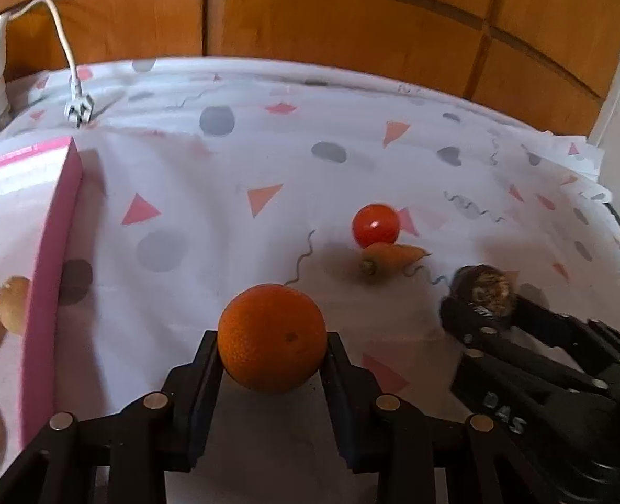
Prompt: Assess if the spot at (126, 224) is at a larger distance from the camera than the pink tray at (51, 267). True or false?
Response: true

Prompt: depth from camera for the spot at (488, 350)
Response: ~12.0 cm

Prompt: The spot at (483, 469) is how far from the camera?
Response: ~5.2 cm

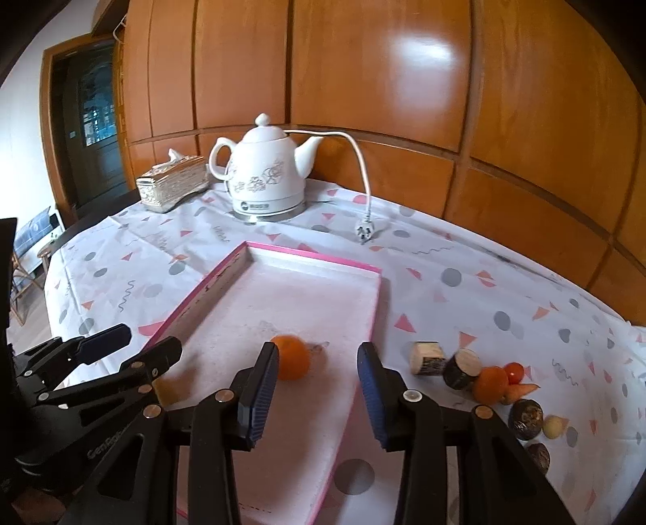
Prompt: Assess if the white electric kettle at (266, 172) is at a larger distance from the camera than the gold tissue box at (172, 184). True or false?
Response: false

Prompt: depth from camera for the spot at (480, 211)
Response: ~37.6 cm

Prompt: The pink-rimmed white tray at (311, 261) is how far from the camera?
Response: ~31.1 cm

